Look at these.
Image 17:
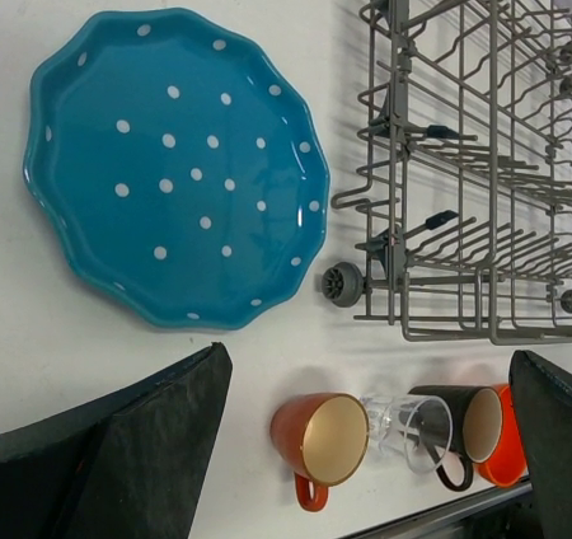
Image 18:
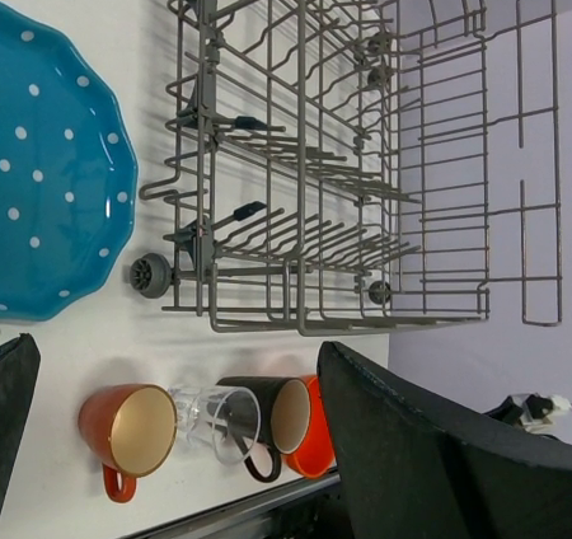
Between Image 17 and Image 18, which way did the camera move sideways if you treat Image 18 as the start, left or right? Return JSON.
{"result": "left"}
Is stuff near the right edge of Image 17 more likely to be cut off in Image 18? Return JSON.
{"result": "no"}
